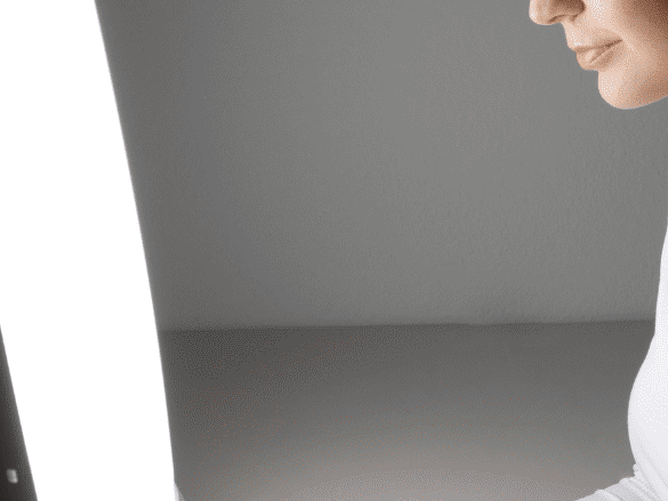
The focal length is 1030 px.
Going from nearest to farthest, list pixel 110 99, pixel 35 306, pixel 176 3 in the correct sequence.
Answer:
1. pixel 35 306
2. pixel 110 99
3. pixel 176 3

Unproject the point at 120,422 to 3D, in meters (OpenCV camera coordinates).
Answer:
(-0.11, 0.09, 0.55)

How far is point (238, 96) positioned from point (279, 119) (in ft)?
0.18

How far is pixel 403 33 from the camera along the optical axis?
1.16 m

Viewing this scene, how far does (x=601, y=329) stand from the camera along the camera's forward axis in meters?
1.25

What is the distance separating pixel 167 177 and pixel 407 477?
499 mm

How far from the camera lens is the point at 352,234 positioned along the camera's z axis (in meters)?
1.24

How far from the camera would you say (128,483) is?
555 mm

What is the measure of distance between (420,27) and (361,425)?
46 cm

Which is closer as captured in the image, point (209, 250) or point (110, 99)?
point (110, 99)

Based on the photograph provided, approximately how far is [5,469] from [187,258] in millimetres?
828

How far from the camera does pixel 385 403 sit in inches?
41.6

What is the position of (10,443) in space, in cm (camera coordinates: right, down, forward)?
(-13, 8, 43)

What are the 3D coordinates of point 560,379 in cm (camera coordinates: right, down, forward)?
(25, 14, 111)

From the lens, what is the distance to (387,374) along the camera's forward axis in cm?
113

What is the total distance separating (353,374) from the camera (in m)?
1.13

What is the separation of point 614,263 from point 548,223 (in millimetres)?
99

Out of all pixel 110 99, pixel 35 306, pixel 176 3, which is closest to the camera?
pixel 35 306

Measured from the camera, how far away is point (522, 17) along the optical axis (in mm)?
1149

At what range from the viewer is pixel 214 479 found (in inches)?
36.2

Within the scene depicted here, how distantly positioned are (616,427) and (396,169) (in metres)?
0.40

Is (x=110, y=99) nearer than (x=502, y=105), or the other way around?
(x=110, y=99)

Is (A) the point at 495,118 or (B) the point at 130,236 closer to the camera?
(B) the point at 130,236
